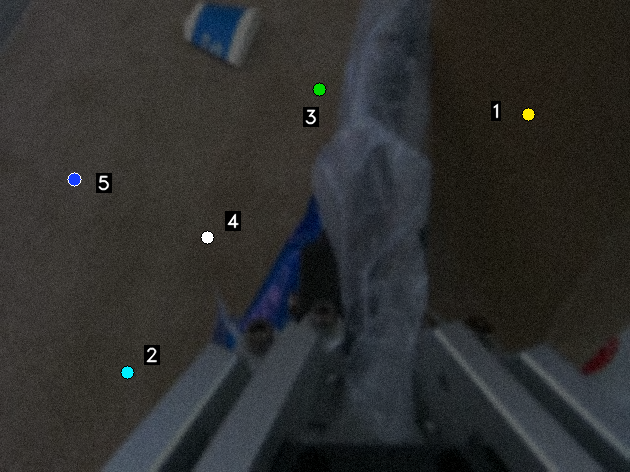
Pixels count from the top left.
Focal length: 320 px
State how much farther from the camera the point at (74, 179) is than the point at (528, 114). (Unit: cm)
39.7 centimeters.
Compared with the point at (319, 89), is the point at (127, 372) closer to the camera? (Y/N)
Y.
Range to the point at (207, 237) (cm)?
45.9 centimeters.
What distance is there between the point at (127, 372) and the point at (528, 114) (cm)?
44.7 centimeters.
